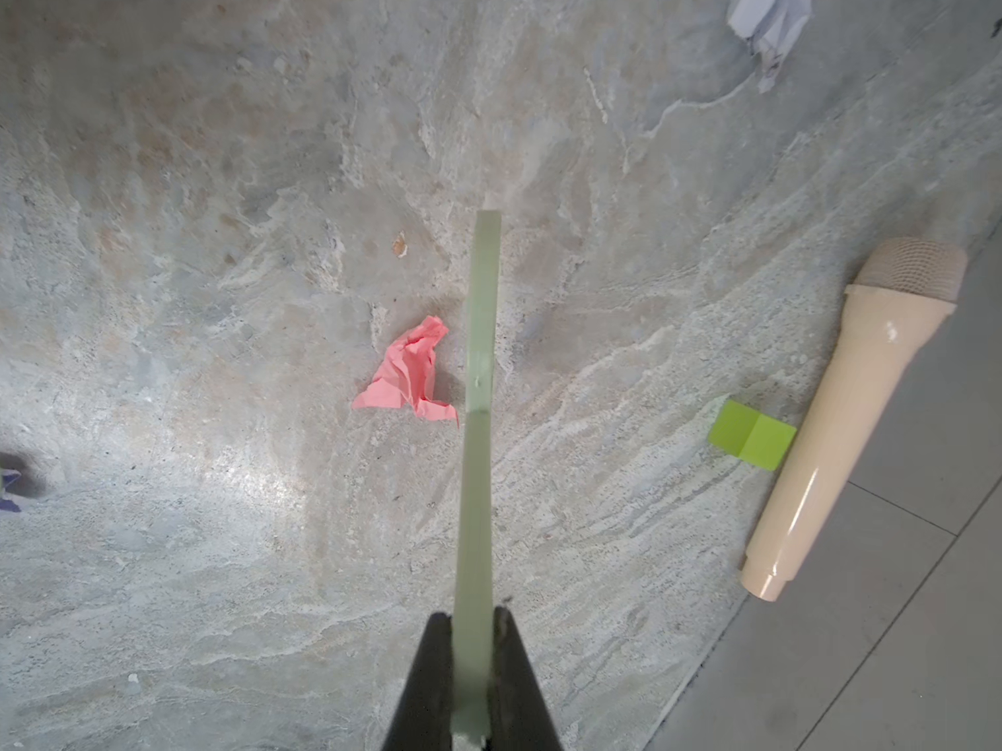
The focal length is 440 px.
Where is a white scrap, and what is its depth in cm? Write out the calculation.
Location: (769, 12)
Endpoints: (729, 25), (804, 25)
Size in the image = 804 - 729 = 75 px
Physical size ≈ 3.7 cm
Distance from the camera = focal length × physical size / size in the image = 440 × 3.7 / 75 = 21.7 cm
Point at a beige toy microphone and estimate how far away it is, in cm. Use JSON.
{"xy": [901, 295], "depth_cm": 25.1}
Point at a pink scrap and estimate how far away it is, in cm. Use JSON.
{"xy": [403, 381], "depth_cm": 25.9}
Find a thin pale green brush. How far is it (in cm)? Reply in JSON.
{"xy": [474, 581], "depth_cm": 8.7}
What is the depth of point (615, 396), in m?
0.284
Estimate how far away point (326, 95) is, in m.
0.216
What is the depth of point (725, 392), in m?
0.296
